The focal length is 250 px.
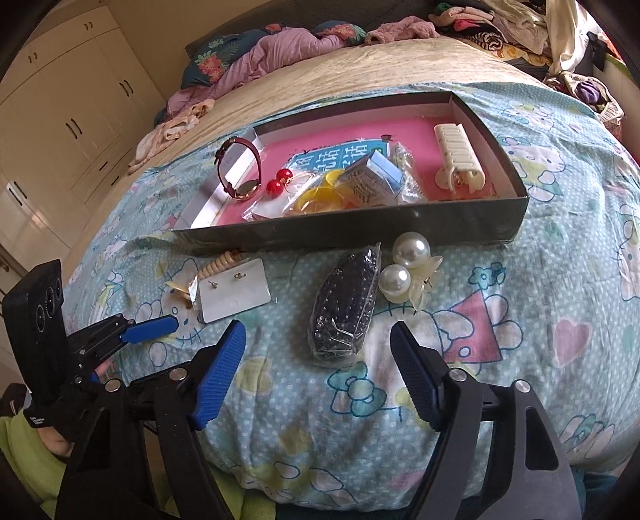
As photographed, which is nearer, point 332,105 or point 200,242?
point 200,242

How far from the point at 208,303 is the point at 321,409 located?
0.125m

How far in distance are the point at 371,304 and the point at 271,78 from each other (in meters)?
1.214

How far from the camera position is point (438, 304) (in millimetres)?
141

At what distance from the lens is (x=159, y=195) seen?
400 millimetres

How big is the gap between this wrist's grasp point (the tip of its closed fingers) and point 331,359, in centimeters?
2.7

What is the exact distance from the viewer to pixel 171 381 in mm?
67

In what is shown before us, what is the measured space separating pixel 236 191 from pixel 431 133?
0.239 metres

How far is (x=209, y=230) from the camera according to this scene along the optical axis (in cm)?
18.9

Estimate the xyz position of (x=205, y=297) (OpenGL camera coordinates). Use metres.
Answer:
(-0.097, -0.029, -0.194)

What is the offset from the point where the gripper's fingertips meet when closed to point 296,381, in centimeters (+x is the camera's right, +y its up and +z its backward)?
(-1.5, -3.9, -1.4)

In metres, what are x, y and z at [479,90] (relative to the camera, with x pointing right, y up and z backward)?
(0.286, 0.305, -0.283)

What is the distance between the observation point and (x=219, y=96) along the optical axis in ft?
3.777

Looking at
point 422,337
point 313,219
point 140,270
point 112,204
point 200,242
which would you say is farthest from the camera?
point 112,204

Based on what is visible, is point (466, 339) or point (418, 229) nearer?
point (466, 339)

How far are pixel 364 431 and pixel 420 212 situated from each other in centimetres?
13.0

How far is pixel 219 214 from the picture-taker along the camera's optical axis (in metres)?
0.269

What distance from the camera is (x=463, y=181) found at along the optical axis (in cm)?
15.3

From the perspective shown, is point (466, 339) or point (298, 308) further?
point (298, 308)

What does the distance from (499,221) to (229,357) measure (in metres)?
0.169

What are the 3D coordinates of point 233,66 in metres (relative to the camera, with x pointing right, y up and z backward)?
(-0.497, 1.161, -1.042)

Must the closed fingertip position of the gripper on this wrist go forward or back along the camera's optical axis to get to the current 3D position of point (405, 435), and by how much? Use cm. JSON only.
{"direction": "back", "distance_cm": 2.7}

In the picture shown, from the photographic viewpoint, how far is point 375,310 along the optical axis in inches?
6.16

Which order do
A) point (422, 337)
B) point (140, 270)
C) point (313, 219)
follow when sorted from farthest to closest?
point (140, 270) → point (313, 219) → point (422, 337)

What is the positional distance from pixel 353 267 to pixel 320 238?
38 mm

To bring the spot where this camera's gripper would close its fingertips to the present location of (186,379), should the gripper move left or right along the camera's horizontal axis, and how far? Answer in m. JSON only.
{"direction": "left", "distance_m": 0.047}

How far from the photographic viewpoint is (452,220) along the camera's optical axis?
13.3cm
